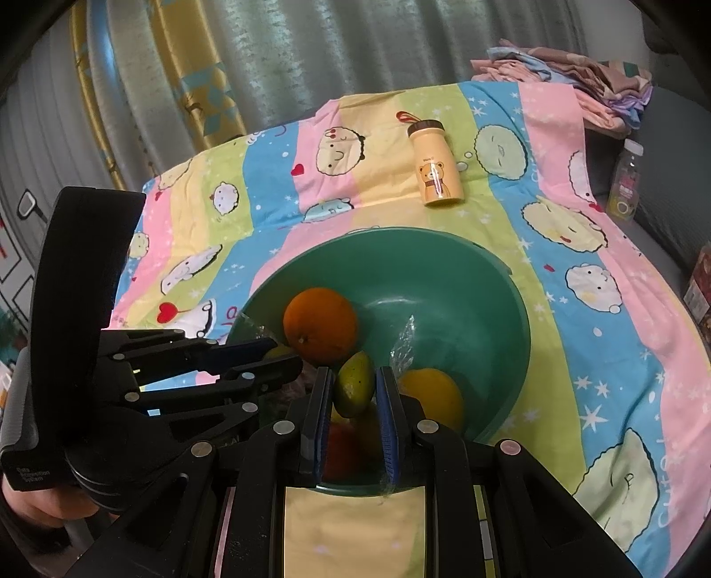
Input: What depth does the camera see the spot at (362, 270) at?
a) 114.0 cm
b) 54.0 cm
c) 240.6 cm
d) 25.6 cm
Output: d)
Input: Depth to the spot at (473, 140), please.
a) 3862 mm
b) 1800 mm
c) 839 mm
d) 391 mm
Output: d)
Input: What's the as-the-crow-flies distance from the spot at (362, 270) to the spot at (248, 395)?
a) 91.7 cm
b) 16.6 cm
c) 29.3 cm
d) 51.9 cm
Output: b)
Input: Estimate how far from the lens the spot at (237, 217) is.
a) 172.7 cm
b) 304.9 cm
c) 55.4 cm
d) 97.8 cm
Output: c)
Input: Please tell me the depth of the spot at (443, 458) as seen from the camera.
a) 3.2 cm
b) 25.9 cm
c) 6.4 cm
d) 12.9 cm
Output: c)
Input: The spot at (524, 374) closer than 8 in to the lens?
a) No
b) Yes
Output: b)
